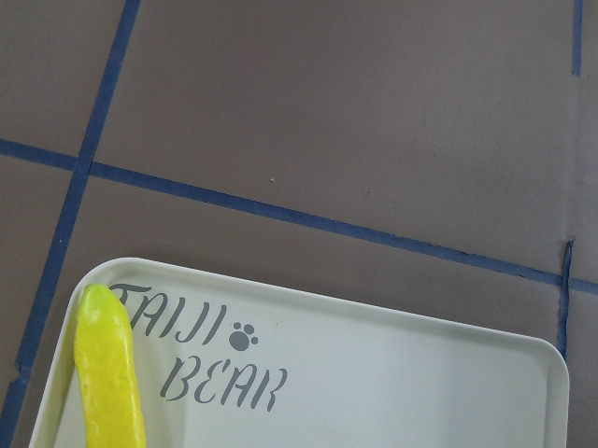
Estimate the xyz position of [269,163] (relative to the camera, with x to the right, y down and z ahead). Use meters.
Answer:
(-0.023, -0.047, 0.328)

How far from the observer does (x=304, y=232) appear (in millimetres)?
326

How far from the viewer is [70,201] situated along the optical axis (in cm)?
28.7

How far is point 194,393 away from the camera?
287mm

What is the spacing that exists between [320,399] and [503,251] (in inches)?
7.78

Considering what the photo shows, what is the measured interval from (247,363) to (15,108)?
0.757 ft

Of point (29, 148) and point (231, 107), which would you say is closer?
point (29, 148)

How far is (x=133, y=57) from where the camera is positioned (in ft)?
1.028

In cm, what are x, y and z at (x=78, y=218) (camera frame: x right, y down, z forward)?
(-14.6, -0.5, 28.7)

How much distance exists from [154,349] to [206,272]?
0.197ft

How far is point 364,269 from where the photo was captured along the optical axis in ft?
1.096

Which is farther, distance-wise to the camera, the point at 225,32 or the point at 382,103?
the point at 382,103

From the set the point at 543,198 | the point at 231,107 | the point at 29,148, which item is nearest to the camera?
the point at 29,148

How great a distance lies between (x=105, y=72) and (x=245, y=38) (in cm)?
10.7

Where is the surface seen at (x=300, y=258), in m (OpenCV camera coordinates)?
(0.001, 0.023, 0.322)

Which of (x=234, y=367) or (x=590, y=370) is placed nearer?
(x=234, y=367)

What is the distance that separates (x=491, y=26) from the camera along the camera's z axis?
0.407 m

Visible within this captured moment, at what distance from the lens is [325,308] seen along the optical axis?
0.318 meters

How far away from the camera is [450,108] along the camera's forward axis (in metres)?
0.379

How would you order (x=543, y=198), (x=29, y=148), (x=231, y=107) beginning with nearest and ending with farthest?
(x=29, y=148), (x=231, y=107), (x=543, y=198)

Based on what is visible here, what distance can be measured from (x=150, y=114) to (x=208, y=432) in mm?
222

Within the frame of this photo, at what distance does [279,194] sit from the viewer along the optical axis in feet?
1.069

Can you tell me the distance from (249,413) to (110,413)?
0.091m
